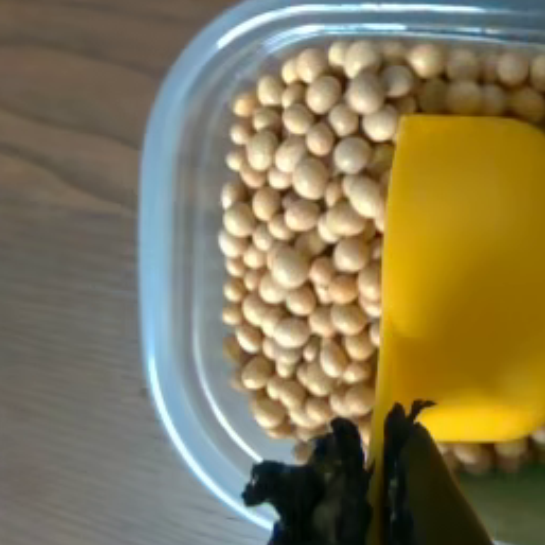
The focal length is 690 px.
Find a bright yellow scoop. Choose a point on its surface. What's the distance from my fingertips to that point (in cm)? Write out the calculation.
Where the fingertips would meet: at (350, 493), depth: about 9.5 cm
Bright yellow scoop: at (473, 357), depth: about 10.9 cm
Forward = object depth - fingertip depth = 10.9 - 9.5 = 1.4 cm
Right of the fingertips: about 2.0 cm
Down from the fingertips: about -1.6 cm
Straight-line distance = sqrt(forward^2 + right^2 + down^2) = sqrt(1.4^2 + 2.0^2 + (-1.6)^2) = 2.9 cm
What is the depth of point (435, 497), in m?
0.072
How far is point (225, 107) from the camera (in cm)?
13.6
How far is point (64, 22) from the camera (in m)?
0.217
